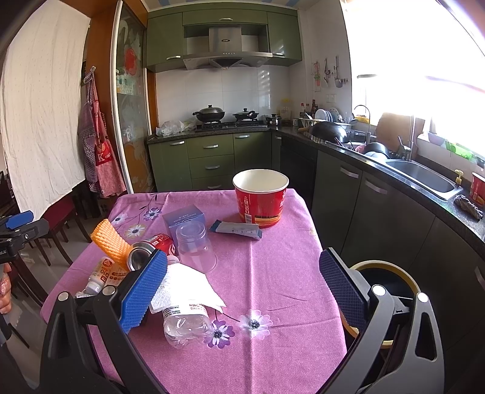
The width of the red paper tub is 10.9 centimeters.
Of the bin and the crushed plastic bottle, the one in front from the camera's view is the crushed plastic bottle.
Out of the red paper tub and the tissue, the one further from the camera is the red paper tub.
